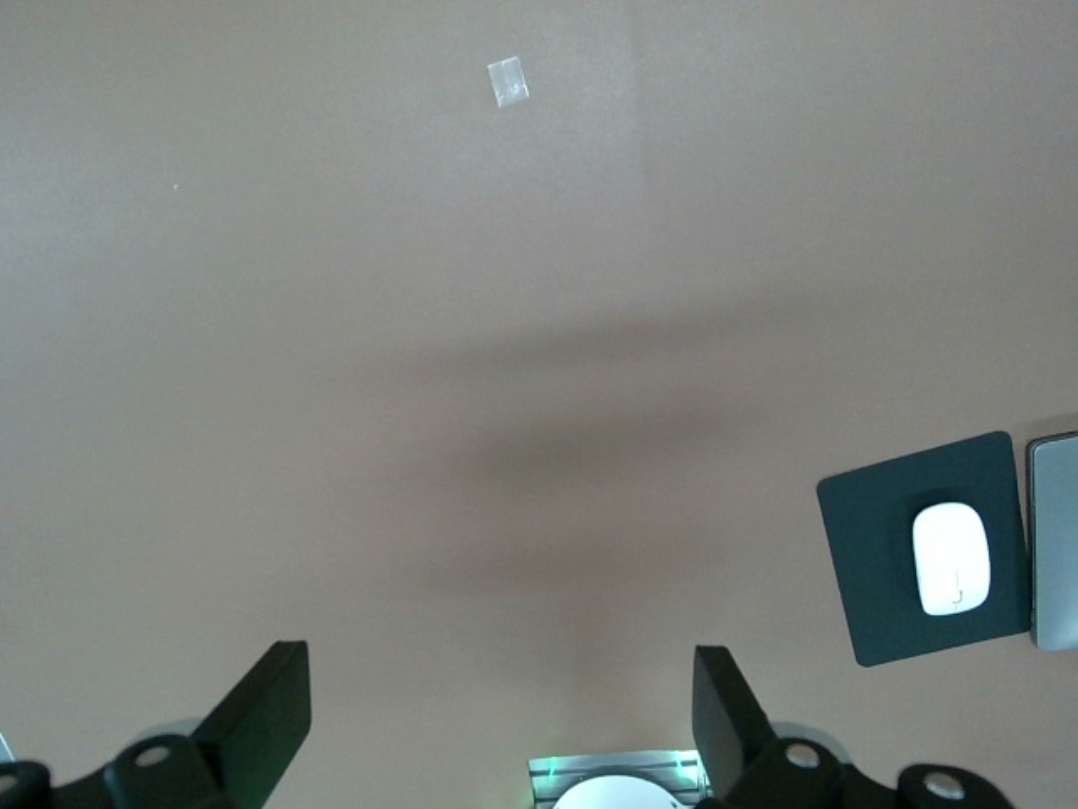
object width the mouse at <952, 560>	61 mm
